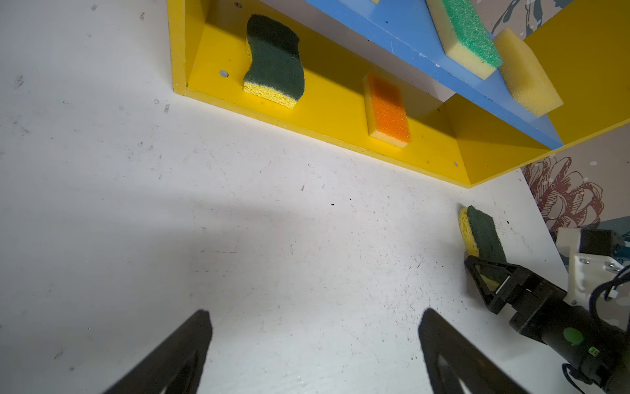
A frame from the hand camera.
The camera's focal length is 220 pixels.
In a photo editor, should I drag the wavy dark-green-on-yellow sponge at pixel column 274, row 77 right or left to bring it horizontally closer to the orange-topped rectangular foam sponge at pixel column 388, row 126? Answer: right
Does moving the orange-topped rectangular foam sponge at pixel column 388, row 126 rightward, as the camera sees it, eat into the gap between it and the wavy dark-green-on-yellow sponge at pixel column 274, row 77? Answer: no
